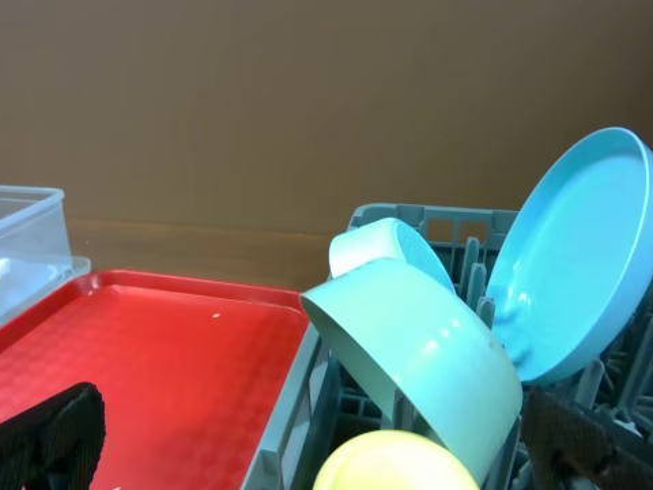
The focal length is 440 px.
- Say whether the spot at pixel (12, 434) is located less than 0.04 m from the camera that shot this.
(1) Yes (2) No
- 2
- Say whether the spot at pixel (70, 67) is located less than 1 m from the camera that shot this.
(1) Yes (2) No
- 1
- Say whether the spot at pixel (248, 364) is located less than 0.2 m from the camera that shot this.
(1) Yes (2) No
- 2
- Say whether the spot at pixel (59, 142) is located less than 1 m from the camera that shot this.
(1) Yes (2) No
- 1
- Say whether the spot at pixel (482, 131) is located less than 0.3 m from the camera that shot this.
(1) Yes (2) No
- 2
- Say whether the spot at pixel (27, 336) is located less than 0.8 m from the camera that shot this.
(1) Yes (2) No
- 1
